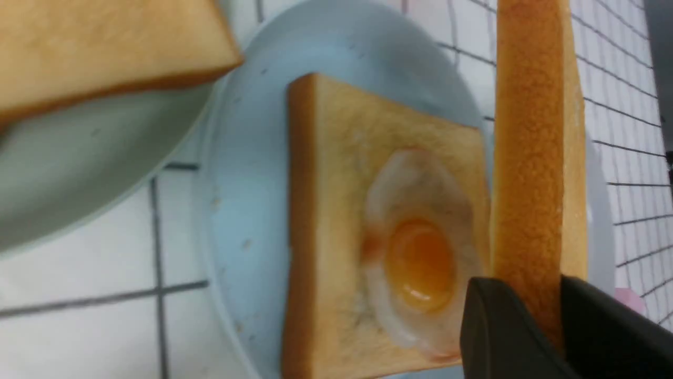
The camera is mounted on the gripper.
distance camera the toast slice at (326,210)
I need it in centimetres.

The toast slice at (326,210) sits about 17.3 cm away.

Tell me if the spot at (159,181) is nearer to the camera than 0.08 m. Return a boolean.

false

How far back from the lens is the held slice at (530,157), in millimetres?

Looks like 107 mm.

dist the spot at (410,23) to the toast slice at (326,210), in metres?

Close to 0.114 m.

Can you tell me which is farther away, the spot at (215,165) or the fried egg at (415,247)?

My answer is the fried egg at (415,247).

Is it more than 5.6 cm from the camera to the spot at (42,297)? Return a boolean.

true

